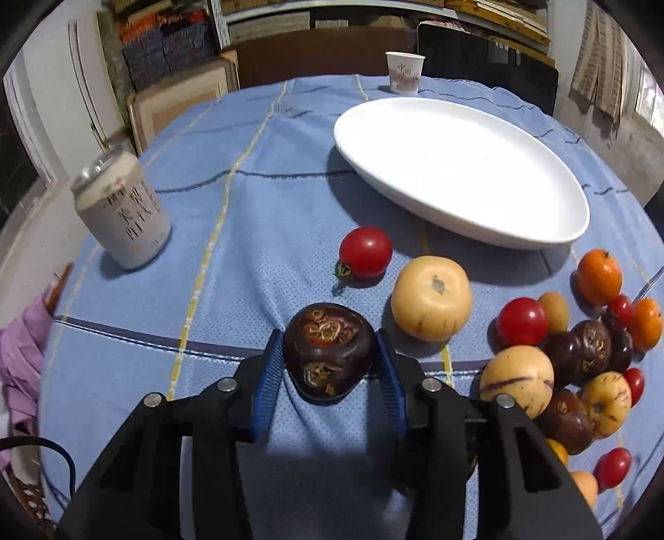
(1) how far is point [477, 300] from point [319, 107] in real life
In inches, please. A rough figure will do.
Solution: 14
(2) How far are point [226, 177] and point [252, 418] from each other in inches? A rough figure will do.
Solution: 9
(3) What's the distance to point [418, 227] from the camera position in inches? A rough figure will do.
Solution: 7
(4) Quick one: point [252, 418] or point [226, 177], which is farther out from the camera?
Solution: point [226, 177]
